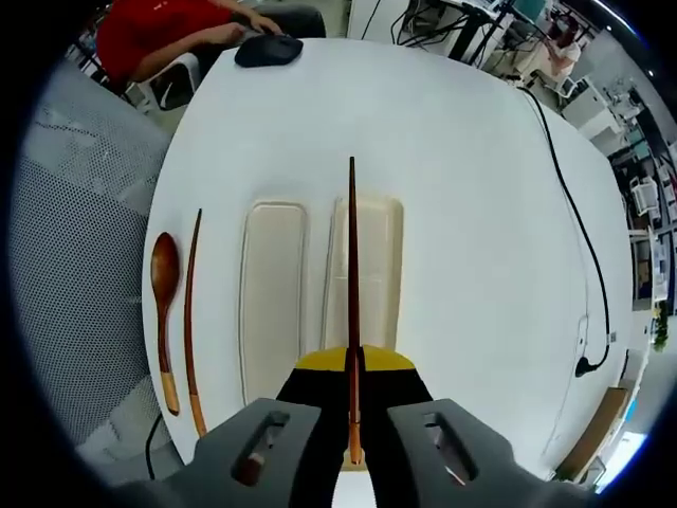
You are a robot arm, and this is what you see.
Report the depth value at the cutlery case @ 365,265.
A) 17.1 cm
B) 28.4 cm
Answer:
A)
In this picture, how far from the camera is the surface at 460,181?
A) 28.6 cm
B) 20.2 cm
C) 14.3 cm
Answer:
B)
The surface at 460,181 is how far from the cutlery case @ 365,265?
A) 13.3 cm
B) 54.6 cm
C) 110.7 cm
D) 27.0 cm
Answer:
A)
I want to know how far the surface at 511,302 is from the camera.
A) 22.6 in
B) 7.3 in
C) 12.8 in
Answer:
B)
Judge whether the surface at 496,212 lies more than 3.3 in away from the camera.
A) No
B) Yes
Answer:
B)
